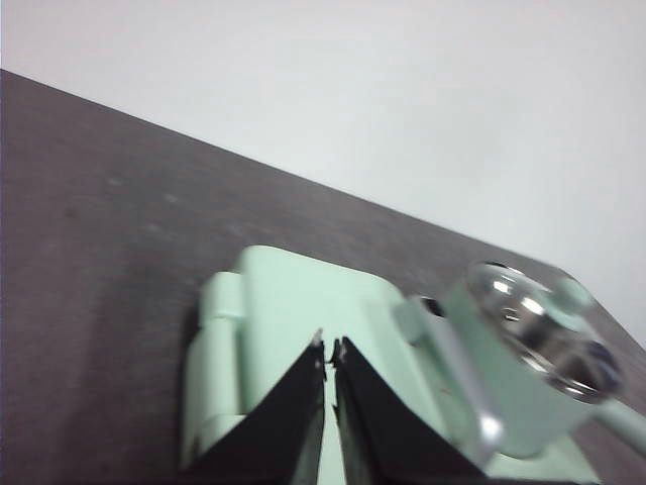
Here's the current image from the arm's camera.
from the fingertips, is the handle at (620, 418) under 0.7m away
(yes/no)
Yes
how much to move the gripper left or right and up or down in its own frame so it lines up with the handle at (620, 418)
Right by 0.253m, down by 0.215m
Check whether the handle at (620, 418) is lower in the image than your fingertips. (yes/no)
Yes
